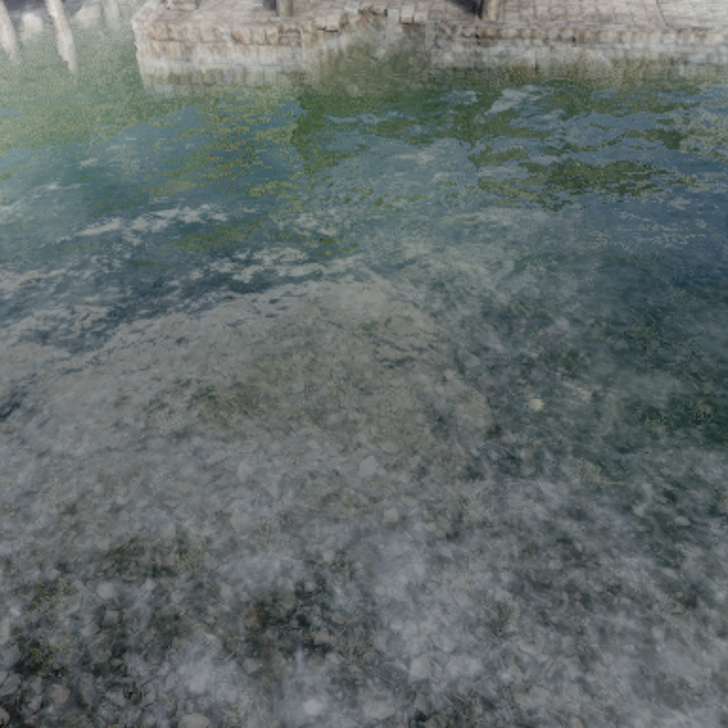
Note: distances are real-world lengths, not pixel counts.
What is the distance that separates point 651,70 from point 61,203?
508 inches

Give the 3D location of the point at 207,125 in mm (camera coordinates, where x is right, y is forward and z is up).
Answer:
(-3747, 14072, 5569)

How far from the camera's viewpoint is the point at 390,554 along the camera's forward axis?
6635 millimetres

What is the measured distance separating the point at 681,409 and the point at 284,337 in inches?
214

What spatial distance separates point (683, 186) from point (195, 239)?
29.3ft

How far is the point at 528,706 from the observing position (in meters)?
5.51

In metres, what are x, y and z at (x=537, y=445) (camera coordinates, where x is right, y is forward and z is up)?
(2.11, 7.85, -1.03)

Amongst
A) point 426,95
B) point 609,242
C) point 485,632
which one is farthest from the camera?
point 426,95

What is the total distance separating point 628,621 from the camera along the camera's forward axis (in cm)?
622

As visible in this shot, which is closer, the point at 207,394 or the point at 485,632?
the point at 485,632

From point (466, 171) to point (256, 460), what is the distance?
7781mm

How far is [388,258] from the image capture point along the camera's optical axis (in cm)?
1066

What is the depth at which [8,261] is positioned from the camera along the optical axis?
1070cm

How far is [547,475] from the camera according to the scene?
24.7ft

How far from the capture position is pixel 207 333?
9.30 m

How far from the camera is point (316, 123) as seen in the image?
1395 cm

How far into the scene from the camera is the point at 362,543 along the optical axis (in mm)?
6724

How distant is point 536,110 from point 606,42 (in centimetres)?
190

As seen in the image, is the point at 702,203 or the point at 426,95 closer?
the point at 702,203

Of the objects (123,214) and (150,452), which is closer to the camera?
(150,452)

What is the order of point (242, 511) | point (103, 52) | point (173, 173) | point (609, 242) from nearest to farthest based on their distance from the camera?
point (242, 511) < point (609, 242) < point (173, 173) < point (103, 52)

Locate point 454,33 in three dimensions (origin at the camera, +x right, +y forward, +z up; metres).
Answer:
(1.88, 13.98, 7.23)

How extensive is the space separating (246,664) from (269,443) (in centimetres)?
288
